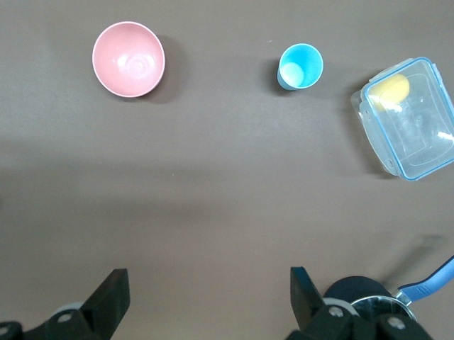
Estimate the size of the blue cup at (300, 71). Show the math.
Real size ≈ 8.6 cm
Edges: (300, 43), (300, 88)
Size in the image = 88 − 43 = 45 px
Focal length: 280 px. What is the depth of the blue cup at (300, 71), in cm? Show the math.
Distance from the camera = focal length × real size ÷ size in the image = 280 × 8.6 ÷ 45 = 53.5 cm
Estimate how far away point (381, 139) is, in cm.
50.5
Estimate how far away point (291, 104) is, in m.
0.562
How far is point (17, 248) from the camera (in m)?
0.606
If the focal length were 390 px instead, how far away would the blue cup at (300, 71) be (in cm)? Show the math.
Distance from the camera = focal length × real size ÷ size in the image = 390 × 8.6 ÷ 45 = 74.5 cm
